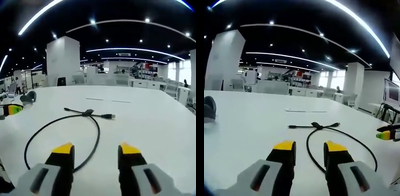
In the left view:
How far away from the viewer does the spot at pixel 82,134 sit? approximately 23 centimetres
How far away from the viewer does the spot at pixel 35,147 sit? approximately 16 centimetres
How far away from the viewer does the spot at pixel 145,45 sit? approximately 361 centimetres
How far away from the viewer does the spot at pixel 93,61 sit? approximately 548 centimetres
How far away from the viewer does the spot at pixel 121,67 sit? approximately 549 centimetres
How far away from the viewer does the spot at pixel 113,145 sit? approximately 18 centimetres
